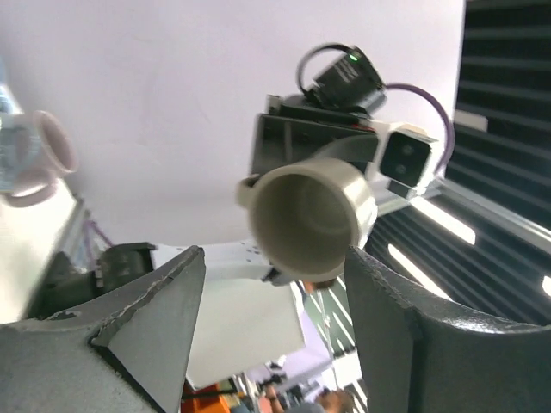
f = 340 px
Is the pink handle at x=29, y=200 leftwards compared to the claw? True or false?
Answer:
True
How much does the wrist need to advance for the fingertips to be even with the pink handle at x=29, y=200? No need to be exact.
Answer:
Approx. 0.20 meters
